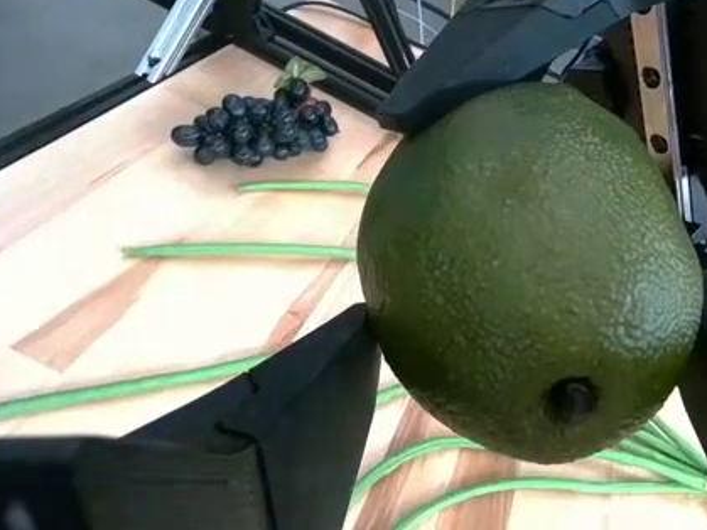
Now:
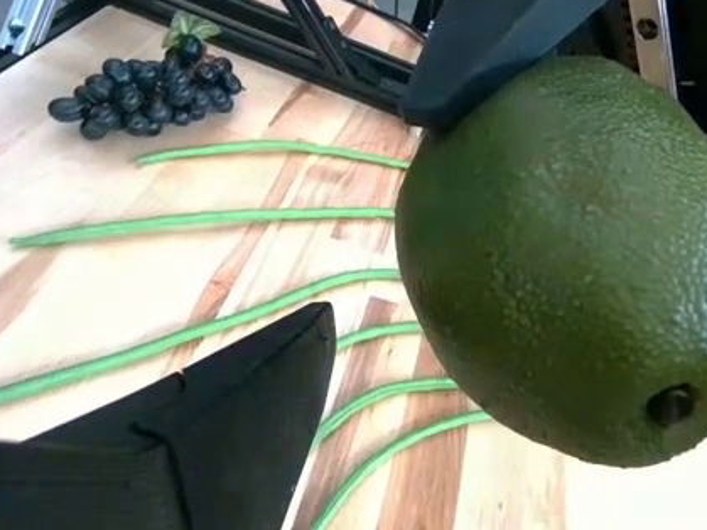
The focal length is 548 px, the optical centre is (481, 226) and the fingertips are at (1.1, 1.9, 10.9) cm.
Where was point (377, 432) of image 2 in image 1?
[426, 484]
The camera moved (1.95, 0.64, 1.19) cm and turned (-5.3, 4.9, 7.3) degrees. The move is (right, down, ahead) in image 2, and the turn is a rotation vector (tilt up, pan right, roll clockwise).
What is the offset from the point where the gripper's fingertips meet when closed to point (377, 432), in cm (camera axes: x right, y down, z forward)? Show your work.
In image 1: (426, 484)
Lens distortion: small
Without the rotation = (426, 484) rotated by (5.3, -4.9, -7.3) degrees = (411, 434)
Shift in x = 411 − 377 = 34 px
Pixels from centre = 411 − 481 = -70 px
Depth = (focal length × move right − pixels from centre × move ahead) / shift = (548 × 1.95 − (-70) × 1.19) / 34 = (1068.6 − (-83.3)) / 34 = 1151.9 / 34 = 33.9 cm
Right of the camera = (x − centre x) × depth / focal length = (377 − 481) × 33.9 / 548 = -6.4 cm
Down from the camera = (y − centre y) × depth / focal length = (432 − 226) × 33.9 / 548 = 12.7 cm
Offset = (right, down, depth) − fingertips = (-6.4, 12.7, 33.9) − (1.1, 1.9, 10.9) = (-7.5, 10.8, 23.0) cm
Between the fingers? no
